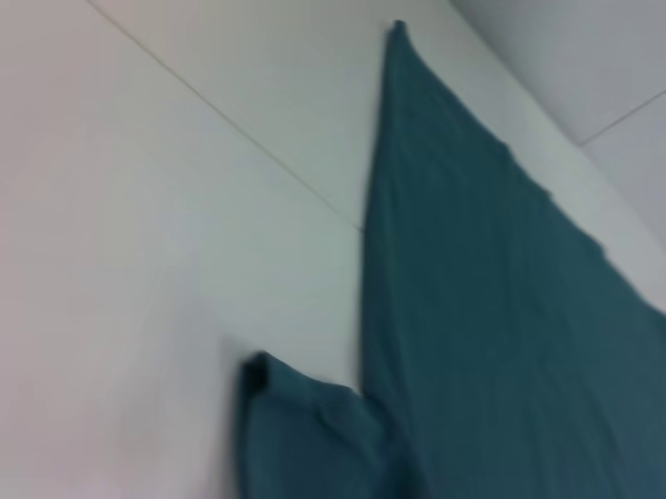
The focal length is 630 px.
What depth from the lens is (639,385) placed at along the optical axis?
0.624 m

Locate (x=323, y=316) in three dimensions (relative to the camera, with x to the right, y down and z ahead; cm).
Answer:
(-0.1, 3.2, 32.5)

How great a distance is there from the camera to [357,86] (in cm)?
50.3

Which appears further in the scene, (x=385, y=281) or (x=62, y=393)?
(x=385, y=281)

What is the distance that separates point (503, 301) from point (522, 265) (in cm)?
8.3

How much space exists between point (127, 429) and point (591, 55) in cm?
87.7

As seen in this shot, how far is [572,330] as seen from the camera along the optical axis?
22.46 inches

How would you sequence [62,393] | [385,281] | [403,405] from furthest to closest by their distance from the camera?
[385,281], [403,405], [62,393]

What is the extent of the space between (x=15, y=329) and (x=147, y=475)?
2.55 inches

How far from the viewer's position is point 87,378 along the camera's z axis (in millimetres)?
215

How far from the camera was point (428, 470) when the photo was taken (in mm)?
308

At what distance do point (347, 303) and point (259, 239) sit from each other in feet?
0.206

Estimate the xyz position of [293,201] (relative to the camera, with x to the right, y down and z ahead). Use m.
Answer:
(-0.018, -0.030, 0.359)

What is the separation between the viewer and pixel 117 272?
245 mm

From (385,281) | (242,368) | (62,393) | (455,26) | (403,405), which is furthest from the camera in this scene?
(455,26)

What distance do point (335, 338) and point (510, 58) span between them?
28.11 inches

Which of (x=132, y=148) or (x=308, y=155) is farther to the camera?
(x=308, y=155)

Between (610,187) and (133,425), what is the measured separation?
959 millimetres

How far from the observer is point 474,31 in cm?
88.8

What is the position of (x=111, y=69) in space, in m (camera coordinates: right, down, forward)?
(-0.101, -0.087, 0.301)

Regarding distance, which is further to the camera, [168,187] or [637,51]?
[637,51]

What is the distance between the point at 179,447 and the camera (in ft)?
0.747

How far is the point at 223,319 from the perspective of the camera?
27.3 cm
